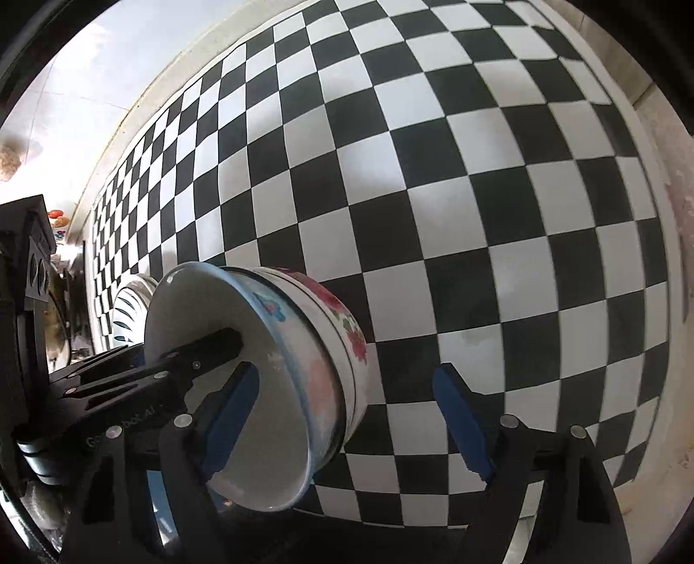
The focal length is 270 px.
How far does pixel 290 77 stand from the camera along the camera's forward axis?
0.162 meters

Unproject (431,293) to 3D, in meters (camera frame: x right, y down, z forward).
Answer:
(0.047, 0.000, 0.138)

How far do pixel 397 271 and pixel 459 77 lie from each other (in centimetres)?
13.6

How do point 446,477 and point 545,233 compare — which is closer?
point 545,233

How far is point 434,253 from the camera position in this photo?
5.32 inches

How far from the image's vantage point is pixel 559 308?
108 millimetres

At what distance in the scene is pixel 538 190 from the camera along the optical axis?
0.356 ft

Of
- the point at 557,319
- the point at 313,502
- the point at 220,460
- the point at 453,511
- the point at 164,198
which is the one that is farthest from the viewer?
the point at 164,198

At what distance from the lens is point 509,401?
12.1cm

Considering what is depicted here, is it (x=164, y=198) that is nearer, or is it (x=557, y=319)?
(x=557, y=319)

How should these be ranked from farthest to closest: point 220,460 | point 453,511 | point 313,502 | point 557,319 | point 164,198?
point 164,198
point 313,502
point 453,511
point 557,319
point 220,460

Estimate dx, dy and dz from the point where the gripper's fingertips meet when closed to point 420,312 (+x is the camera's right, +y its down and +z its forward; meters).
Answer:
(0.041, -0.027, 0.011)

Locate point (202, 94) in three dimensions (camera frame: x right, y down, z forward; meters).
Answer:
(-0.159, -0.226, 0.209)

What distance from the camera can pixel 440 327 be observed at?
0.448 feet

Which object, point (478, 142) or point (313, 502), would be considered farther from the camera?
point (313, 502)

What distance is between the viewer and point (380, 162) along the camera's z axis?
0.467 ft

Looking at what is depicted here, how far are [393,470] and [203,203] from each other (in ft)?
0.838

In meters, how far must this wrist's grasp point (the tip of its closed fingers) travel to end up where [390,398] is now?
0.043

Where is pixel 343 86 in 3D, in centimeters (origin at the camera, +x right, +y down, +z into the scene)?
(0.0, -14.4, 14.7)

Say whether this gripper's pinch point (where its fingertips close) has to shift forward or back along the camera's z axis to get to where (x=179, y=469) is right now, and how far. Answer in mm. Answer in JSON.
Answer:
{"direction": "back", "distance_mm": 80}

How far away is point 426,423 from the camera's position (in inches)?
5.61

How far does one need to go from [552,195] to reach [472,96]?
0.076 meters

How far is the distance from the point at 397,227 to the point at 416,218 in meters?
0.012

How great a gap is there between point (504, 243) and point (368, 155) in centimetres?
9.2

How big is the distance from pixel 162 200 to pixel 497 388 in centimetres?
33.7

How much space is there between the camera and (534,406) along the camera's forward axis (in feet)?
0.375

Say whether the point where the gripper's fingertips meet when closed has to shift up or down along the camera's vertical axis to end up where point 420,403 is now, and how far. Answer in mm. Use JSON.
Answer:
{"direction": "down", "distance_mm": 28}
